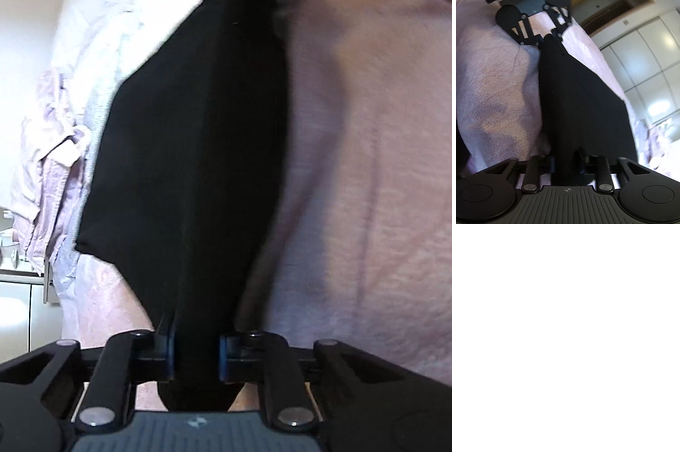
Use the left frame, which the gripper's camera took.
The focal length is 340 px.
### How far is the point at (x=68, y=49) from where the picture was taken? Tell me briefly.
Depth: 100.1 centimeters.

### Roughly how far is the point at (x=23, y=400) from the point at (x=68, y=49) in the actual scene? Tell me briefly.
Around 126.5 centimeters.

### How far into the scene is the point at (x=195, y=421), counting from the camera? Tell me briefly.
That's 6.0 centimeters.

### In this picture, how far from the camera is the point at (x=281, y=396)? Tell me briefly.
Its depth is about 7.0 centimeters.

### Find the real distance, not the image one, between the point at (x=195, y=421) and the point at (x=281, y=396). Tell me briefly.
It comes to 2.1 centimeters.

